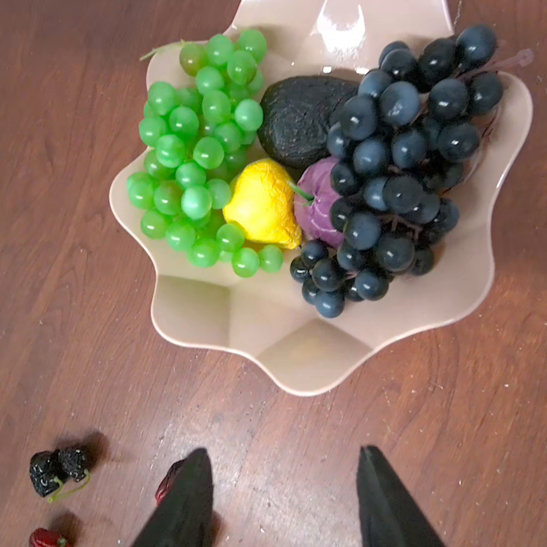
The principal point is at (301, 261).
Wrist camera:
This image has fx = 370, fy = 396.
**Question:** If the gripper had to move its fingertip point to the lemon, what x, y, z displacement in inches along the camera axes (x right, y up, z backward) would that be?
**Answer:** (-0.6, 3.2, -5.6)

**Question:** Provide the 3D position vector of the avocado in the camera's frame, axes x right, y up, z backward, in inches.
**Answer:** (0.4, 3.7, -9.0)

